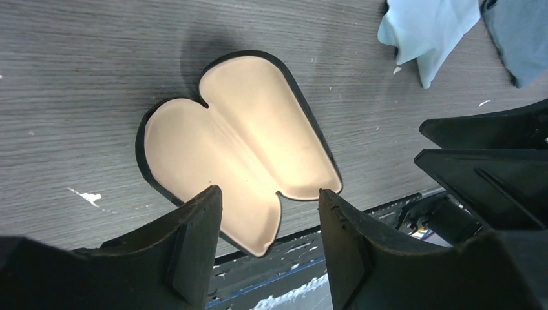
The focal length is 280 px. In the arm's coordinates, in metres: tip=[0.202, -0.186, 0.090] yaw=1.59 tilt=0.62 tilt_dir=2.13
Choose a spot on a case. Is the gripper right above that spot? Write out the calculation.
Case: at (238, 141)
Going straight down, the gripper lands at: (223, 141)
Error right in the picture ≈ 0.010 m
Error up in the picture ≈ -0.002 m
Picture right, in the arm's axes = (cos(yaw), sin(yaw)) = (cos(1.59), sin(1.59)) = (-0.019, 1.000)
Picture up, in the arm's axes = (-sin(yaw), cos(yaw)) = (-1.000, -0.019)
Move = error right × picture right + error up × picture up = 0.010 × (-0.019, 1.000) + (-0.002) × (-1.000, -0.019) = (0.002, 0.010) m
Goal = tip + move = (0.202, -0.186) + (0.002, 0.010) = (0.204, -0.176) m
Length of the move = √(0.002² + 0.010²) = 0.010 m
Lined up (within 0.02 m)? 0.010 < 0.02, so yes
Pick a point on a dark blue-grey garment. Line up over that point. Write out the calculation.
Dark blue-grey garment: at (516, 17)
Going straight down, the gripper lands at: (223, 141)
Error right in the picture ≈ 0.365 m
Error up in the picture ≈ 0.058 m
Picture right, in the arm's axes = (cos(yaw), sin(yaw)) = (cos(1.59), sin(1.59)) = (-0.019, 1.000)
Picture up, in the arm's axes = (-sin(yaw), cos(yaw)) = (-1.000, -0.019)
Move = error right × picture right + error up × picture up = 0.365 × (-0.019, 1.000) + 0.058 × (-1.000, -0.019) = (-0.065, 0.364) m
Goal = tip + move = (0.202, -0.186) + (-0.065, 0.364) = (0.137, 0.178) m
Length of the move = √((-0.065)² + 0.364²) = 0.370 m
Lined up before moving (within 0.02 m)? 0.370 ≥ 0.02, so no
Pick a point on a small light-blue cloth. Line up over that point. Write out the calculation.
Small light-blue cloth: at (425, 25)
Going straight down, the gripper lands at: (223, 141)
Error right in the picture ≈ 0.190 m
Error up in the picture ≈ 0.062 m
Picture right, in the arm's axes = (cos(yaw), sin(yaw)) = (cos(1.59), sin(1.59)) = (-0.019, 1.000)
Picture up, in the arm's axes = (-sin(yaw), cos(yaw)) = (-1.000, -0.019)
Move = error right × picture right + error up × picture up = 0.190 × (-0.019, 1.000) + 0.062 × (-1.000, -0.019) = (-0.066, 0.189) m
Goal = tip + move = (0.202, -0.186) + (-0.066, 0.189) = (0.136, 0.003) m
Length of the move = √((-0.066)² + 0.189²) = 0.200 m
Lined up before moving (within 0.02 m)? 0.200 ≥ 0.02, so no
